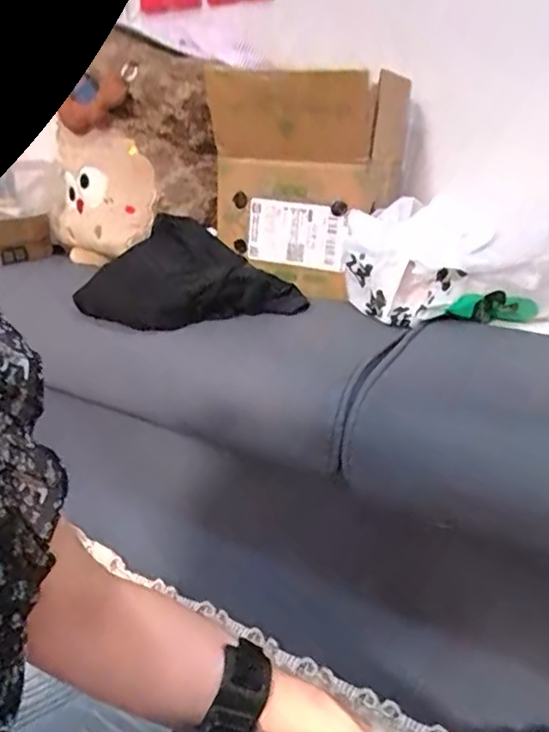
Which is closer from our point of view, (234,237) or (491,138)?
(491,138)

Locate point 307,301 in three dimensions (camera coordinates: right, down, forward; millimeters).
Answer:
(39, -77, 699)

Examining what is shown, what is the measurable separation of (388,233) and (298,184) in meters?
0.119

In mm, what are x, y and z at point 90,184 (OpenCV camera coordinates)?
(-246, -243, 786)

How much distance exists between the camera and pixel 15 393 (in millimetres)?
295

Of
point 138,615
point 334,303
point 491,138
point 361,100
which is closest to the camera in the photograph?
point 138,615

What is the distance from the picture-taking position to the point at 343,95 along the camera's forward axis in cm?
62.6

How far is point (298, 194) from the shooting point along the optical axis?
682mm

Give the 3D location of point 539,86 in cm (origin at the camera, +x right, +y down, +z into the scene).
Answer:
(16.4, -17.3, 36.3)

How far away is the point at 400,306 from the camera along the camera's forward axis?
65.2 cm

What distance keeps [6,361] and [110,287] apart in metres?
0.375

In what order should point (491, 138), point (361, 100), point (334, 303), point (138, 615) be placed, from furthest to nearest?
point (334, 303) → point (361, 100) → point (491, 138) → point (138, 615)

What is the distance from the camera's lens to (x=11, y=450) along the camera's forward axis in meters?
0.300

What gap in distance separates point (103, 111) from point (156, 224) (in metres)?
0.150

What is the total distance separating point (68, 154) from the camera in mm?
809

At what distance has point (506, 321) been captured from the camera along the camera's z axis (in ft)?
2.165

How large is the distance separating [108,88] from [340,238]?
350 mm

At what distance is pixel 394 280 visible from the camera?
63.6 centimetres

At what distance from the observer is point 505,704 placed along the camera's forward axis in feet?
1.877

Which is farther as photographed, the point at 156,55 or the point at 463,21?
the point at 156,55

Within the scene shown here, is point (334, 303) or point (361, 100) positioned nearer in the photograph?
point (361, 100)

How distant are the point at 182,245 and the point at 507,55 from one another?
0.406m

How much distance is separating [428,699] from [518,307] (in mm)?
424
